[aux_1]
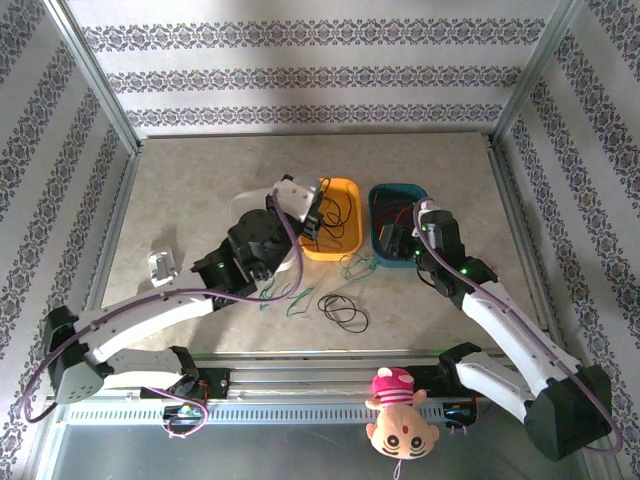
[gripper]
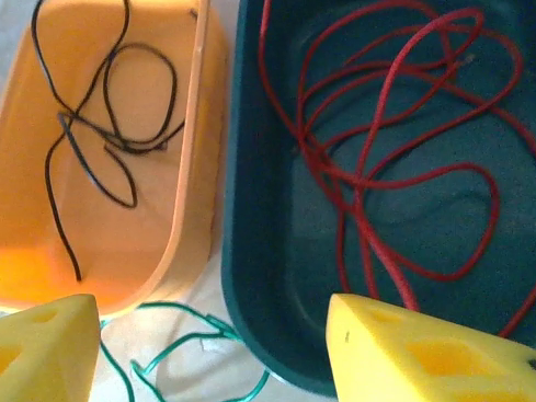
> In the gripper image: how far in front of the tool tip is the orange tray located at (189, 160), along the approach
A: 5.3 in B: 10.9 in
A
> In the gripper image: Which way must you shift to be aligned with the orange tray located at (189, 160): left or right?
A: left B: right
A
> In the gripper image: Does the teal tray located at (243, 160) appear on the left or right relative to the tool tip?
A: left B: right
B
